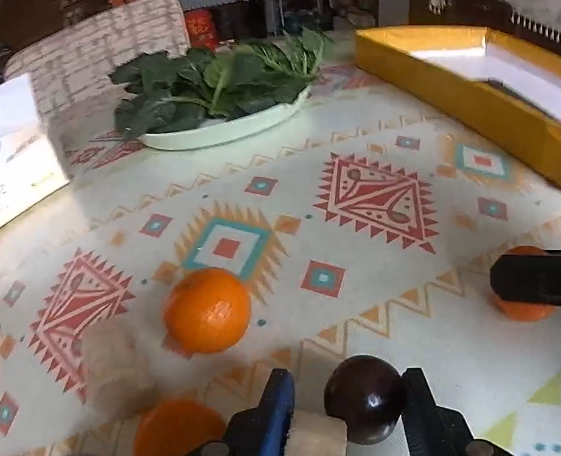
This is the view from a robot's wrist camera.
Input: What's the depth to the spot at (174, 2) (centimeters)?
Output: 69.8 cm
Input: What's the depth to the spot at (374, 363) (centimeters)?
Output: 10.8 cm
Input: What's the depth to the spot at (555, 39) (centimeters)?
Output: 97.3 cm
Input: What's the depth to the spot at (517, 24) (centimeters)?
Output: 110.1 cm
